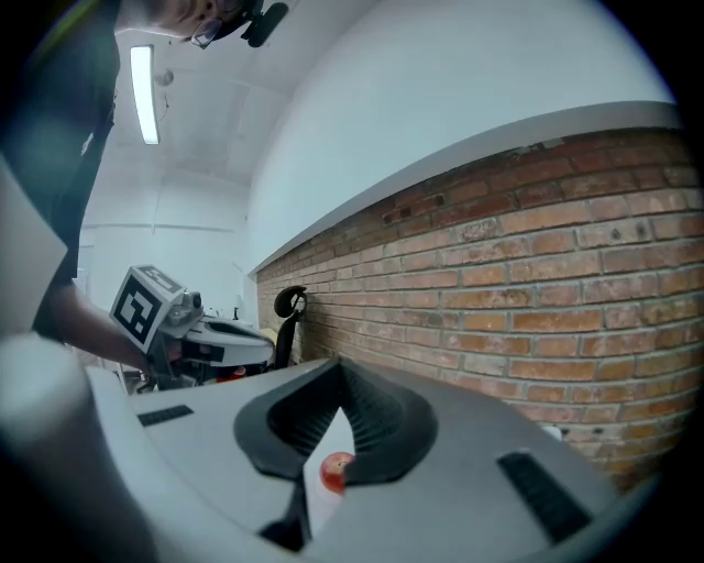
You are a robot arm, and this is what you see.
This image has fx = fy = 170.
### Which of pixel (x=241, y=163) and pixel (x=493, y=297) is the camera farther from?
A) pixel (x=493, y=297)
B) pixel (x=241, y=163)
B)

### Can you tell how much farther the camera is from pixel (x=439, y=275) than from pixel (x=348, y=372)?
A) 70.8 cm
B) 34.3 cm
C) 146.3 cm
B)

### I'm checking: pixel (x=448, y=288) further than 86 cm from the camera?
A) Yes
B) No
B)

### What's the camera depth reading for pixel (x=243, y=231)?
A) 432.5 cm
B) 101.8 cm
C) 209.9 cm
C)

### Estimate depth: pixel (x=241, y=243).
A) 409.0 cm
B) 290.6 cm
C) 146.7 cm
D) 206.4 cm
D)

